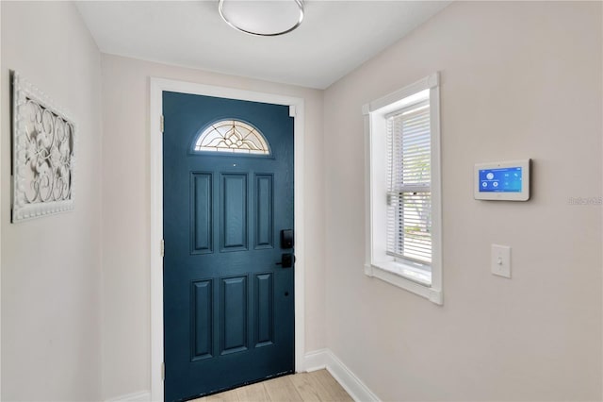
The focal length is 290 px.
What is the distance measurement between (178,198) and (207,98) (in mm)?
752

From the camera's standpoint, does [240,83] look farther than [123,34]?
Yes

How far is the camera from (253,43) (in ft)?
5.78

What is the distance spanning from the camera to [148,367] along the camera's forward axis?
196cm

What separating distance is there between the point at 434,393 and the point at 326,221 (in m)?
1.37

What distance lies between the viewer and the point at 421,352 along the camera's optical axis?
158 cm

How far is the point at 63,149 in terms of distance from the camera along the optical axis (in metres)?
1.19

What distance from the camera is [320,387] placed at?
87.2 inches

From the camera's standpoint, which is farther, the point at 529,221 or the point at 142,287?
the point at 142,287

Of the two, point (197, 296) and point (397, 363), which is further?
point (197, 296)

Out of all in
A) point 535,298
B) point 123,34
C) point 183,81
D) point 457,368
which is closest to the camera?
point 535,298

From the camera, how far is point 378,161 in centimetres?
196

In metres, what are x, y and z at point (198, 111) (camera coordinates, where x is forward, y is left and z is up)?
(2.09, 0.74, 0.64)

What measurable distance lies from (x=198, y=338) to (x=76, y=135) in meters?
1.52

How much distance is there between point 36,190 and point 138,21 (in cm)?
109

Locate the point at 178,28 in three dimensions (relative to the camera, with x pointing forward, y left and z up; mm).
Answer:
(1605, 676, 945)

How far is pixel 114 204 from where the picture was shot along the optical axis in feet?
6.15

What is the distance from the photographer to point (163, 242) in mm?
2002

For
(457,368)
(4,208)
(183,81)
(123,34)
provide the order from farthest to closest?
(183,81), (123,34), (457,368), (4,208)

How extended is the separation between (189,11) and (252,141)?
948 mm

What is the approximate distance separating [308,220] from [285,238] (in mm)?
250

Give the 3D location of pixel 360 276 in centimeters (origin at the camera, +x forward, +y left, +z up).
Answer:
(207, -42, -54)

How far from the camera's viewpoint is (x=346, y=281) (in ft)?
7.32
